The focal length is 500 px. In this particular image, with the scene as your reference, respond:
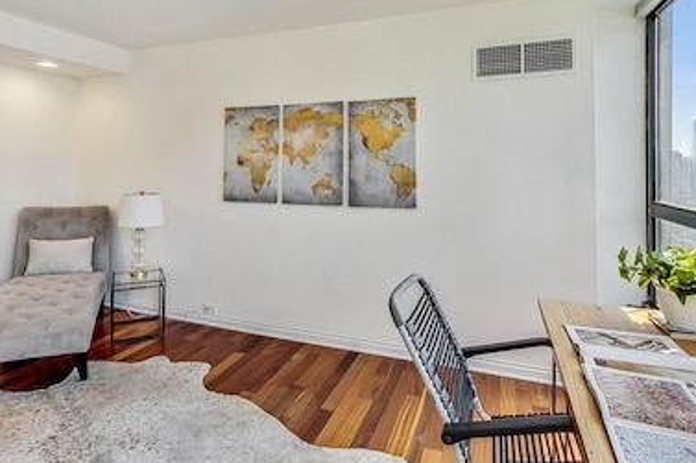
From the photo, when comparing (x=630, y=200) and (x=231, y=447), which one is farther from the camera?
(x=630, y=200)

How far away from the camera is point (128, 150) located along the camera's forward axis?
4477 mm

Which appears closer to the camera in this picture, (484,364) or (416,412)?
(416,412)

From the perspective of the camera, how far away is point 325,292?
3968mm

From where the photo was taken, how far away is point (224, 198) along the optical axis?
420 centimetres

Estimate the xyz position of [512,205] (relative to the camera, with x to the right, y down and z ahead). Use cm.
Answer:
(104, -18, 352)

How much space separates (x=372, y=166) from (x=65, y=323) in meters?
2.38

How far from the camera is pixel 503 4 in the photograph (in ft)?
11.3

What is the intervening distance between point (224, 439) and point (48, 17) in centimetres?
318

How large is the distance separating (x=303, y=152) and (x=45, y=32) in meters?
2.22

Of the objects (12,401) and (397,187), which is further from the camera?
(397,187)

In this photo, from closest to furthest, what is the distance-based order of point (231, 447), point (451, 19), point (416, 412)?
point (231, 447) → point (416, 412) → point (451, 19)

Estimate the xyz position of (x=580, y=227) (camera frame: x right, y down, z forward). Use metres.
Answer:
(1.41, -0.03, 3.41)

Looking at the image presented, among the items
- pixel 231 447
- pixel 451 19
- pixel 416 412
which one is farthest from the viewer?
pixel 451 19

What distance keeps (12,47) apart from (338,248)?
113 inches

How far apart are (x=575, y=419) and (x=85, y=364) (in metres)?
2.84

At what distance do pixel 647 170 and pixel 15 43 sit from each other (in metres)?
4.47

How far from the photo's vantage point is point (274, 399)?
9.89 ft

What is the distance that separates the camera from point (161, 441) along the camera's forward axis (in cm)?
241

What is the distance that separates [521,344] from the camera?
2038mm

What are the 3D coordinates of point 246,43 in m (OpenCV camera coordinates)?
(-0.87, -1.57, 4.03)

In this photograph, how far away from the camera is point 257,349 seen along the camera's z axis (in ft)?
12.5

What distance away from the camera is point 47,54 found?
11.6 feet
